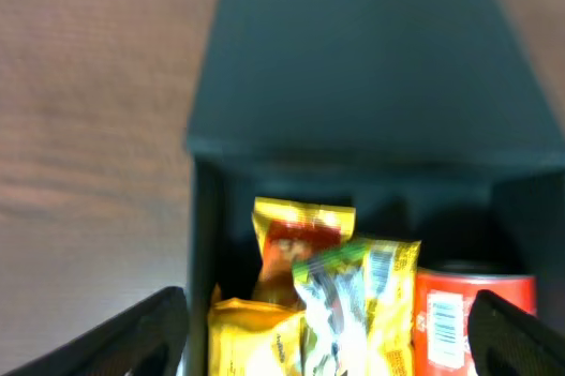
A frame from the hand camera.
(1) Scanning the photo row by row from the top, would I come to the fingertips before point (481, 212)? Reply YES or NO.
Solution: NO.
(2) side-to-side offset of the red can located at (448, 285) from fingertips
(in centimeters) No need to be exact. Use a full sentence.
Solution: Compared with the fingertips, the red can located at (448, 285) sits off to the side by 7 centimeters to the right.
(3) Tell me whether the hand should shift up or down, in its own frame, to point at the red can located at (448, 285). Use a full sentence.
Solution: To aim directly at the red can located at (448, 285), the end effector must shift, in its own frame, down.
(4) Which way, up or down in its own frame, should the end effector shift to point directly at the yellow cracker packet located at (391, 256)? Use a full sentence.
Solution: In the gripper frame, the vertical direction toward the yellow cracker packet located at (391, 256) is down.
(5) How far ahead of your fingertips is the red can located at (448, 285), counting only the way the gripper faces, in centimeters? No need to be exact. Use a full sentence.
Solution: Counting only the direction the gripper points, the red can located at (448, 285) is ahead of the jaw tips by 8 centimeters.
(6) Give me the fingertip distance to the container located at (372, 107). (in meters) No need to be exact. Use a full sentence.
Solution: Distance from the claw tips to the container located at (372, 107) is estimated at 0.11 meters.
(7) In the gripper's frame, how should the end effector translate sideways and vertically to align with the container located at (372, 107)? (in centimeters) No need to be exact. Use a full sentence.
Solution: To line the gripper up with the container located at (372, 107) in its own frame, it should move 2 centimeters to the right and 3 centimeters up.
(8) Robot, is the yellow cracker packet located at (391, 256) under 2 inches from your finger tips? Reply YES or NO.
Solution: NO
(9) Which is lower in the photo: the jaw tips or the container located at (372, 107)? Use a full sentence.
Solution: In the photo, the jaw tips appear lower than the container located at (372, 107).
